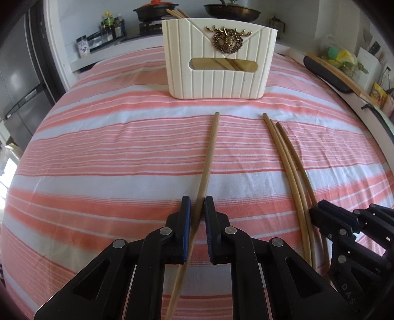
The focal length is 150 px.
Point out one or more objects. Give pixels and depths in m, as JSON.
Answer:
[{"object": "single chopstick", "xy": [209, 154], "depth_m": 0.154}, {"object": "cream utensil holder", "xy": [219, 59], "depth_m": 0.168}]

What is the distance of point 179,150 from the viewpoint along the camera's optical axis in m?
0.160

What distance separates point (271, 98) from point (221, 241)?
248mm

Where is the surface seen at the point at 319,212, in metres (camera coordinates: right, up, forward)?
(0.113, -0.045, 0.099)

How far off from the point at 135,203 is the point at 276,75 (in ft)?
1.310

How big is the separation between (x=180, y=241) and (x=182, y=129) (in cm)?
13.4

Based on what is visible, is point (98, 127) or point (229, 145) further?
point (98, 127)

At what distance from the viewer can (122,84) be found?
0.263 metres

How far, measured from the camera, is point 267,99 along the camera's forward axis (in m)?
0.224

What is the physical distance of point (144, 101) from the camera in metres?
0.216

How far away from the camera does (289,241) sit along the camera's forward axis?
10.1 cm

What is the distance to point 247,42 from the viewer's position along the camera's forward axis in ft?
0.475

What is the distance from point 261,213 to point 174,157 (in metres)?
0.101

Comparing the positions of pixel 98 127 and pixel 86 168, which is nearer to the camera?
pixel 86 168

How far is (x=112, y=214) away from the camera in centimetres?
11.8

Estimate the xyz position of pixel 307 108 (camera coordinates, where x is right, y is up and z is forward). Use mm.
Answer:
(212, 103, 218)

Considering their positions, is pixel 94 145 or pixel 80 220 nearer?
pixel 80 220

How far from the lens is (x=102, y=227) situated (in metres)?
0.111
